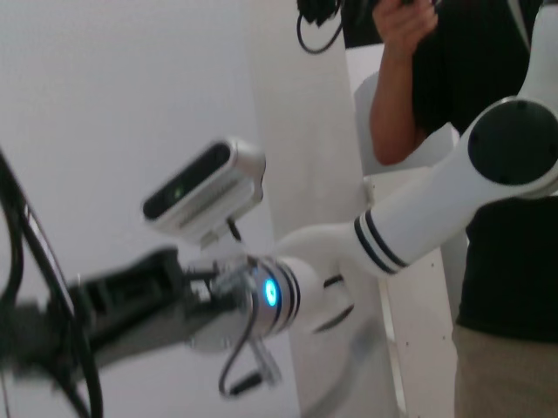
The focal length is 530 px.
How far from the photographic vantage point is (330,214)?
187.5 centimetres

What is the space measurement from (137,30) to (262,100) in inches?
34.38

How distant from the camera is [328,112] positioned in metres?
1.805

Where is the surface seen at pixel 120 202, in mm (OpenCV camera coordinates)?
(-205, -12, 716)

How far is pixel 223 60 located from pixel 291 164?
954 millimetres

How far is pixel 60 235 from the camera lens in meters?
0.709

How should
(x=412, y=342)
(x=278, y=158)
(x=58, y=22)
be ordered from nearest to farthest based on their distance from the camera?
(x=58, y=22)
(x=278, y=158)
(x=412, y=342)

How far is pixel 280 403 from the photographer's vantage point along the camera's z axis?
2.628 ft

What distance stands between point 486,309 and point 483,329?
0.030m

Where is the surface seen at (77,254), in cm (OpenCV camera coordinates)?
(-26.0, 5.8, 71.0)

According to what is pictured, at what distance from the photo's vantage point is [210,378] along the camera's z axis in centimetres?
71.7

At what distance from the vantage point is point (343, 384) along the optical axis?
167.6 centimetres

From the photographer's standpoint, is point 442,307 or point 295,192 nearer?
point 295,192

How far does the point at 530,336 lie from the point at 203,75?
0.578m

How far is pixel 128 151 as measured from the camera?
0.719 meters

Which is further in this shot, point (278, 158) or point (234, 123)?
point (278, 158)

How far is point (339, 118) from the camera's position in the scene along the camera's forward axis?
186.7cm

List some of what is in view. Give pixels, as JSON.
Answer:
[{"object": "person", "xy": [510, 270]}]
